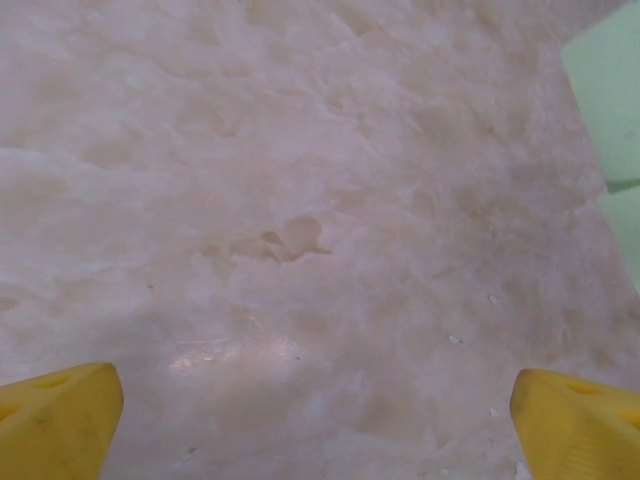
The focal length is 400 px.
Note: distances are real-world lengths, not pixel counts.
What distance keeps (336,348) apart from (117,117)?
18.2 cm

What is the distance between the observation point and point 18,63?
0.206 meters

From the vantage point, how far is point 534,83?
0.396m

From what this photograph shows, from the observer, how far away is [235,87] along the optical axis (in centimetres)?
25.5

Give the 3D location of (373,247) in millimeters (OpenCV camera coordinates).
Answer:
(40, 3, 262)

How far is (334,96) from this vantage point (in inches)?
11.22

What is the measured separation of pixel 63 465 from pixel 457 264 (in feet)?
0.866

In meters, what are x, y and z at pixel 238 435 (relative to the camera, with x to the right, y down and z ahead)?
(-0.038, 0.098, 0.199)

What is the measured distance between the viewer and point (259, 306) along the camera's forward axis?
221 millimetres

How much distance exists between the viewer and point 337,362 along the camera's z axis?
23.0 cm

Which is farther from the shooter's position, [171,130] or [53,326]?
[171,130]

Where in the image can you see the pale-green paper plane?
[610, 111]

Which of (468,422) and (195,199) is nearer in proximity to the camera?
(195,199)

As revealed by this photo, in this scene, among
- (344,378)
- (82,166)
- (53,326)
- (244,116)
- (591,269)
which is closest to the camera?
(53,326)

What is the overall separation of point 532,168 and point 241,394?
1.041 feet

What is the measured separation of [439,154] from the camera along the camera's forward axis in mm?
312

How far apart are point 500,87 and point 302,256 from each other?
275mm

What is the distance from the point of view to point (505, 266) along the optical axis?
30.7cm
